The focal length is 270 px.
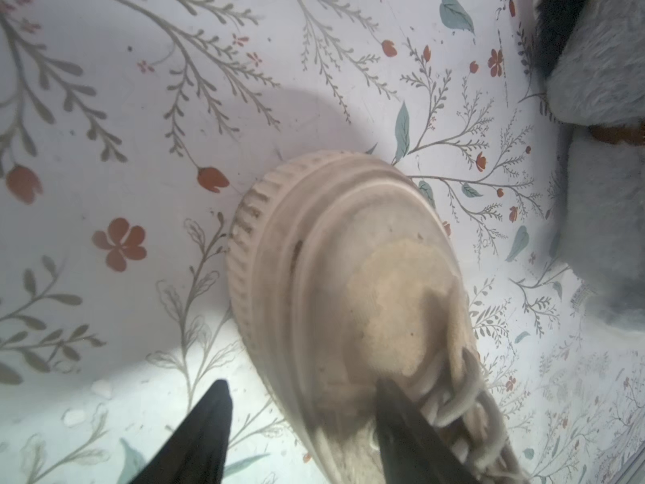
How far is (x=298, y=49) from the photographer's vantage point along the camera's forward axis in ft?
0.37

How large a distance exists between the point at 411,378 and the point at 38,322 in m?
0.13

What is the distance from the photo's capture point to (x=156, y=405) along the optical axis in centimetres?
10.4

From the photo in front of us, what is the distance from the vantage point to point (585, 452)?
34.8cm

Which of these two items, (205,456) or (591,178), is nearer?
(205,456)

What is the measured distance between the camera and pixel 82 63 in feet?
0.27

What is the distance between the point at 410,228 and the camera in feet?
0.32

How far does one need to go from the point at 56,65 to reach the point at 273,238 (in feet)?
0.27

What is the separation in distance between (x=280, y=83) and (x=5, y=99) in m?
0.09

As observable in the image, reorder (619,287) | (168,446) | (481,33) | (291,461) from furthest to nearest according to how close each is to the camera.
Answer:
(619,287) > (481,33) > (291,461) > (168,446)

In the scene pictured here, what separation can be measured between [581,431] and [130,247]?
0.48 metres

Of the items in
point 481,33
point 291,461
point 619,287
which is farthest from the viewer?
point 619,287

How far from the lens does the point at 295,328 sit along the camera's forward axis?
0.265 ft

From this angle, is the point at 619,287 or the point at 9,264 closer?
the point at 9,264

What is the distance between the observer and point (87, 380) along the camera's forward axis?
0.09 meters

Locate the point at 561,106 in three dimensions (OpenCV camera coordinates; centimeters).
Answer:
(16.6, -8.9, 19.7)

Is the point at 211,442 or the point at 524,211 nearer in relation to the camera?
the point at 211,442

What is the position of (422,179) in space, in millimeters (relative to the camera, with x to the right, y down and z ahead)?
(56, -33, 156)

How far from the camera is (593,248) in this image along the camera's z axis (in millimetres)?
216

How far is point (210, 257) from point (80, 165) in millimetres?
50

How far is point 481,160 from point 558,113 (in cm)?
8.0

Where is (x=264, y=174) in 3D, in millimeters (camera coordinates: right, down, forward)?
(-25, -27, 112)

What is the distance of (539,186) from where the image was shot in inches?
8.38
